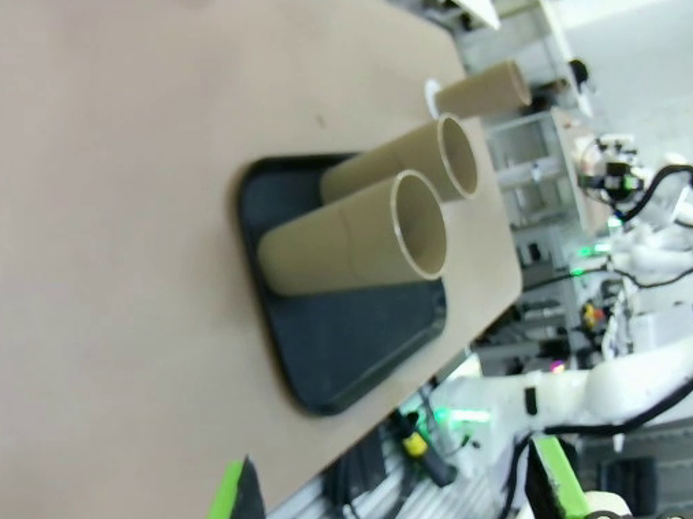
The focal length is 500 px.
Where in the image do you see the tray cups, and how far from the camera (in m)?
(353,236), 0.371 m

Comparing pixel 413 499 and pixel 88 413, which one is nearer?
pixel 88 413

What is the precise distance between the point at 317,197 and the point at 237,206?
0.118 m

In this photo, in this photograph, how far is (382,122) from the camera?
684 millimetres

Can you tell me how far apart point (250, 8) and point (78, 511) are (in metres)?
0.517

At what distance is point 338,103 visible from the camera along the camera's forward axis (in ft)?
1.998

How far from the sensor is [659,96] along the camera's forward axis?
3662mm

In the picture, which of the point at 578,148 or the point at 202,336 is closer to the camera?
the point at 202,336

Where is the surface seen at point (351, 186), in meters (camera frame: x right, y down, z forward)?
(0.006, -0.076, 0.515)

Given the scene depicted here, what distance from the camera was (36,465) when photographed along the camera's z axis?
0.841 feet

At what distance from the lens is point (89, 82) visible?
34.0 centimetres

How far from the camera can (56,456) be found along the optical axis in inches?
10.61

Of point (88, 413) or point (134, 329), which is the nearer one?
point (88, 413)

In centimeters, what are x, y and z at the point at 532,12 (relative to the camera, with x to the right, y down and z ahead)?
(155.1, -209.1, 363.4)

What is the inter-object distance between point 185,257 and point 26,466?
8.09 inches

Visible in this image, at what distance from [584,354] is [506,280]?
4.988 feet

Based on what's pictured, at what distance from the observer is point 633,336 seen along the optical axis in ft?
6.558

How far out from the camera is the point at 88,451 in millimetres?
288
